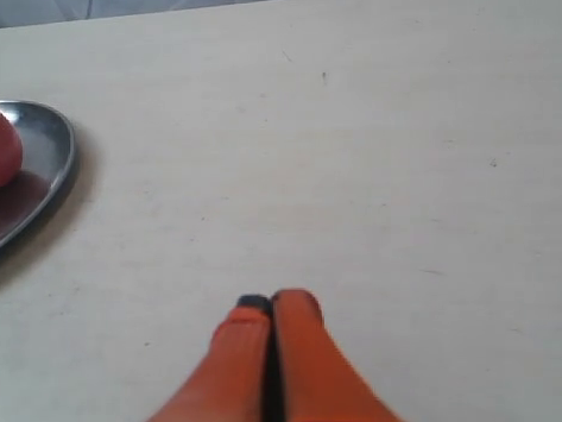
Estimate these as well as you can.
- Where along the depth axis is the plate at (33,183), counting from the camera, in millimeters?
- 465 millimeters.
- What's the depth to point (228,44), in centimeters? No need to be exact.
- 61 centimeters.
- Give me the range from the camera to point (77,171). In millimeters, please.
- 476 millimeters.
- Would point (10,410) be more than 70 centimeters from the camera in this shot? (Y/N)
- N.
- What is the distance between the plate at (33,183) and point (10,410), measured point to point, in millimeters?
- 200 millimeters.
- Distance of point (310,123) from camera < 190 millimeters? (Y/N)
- N.
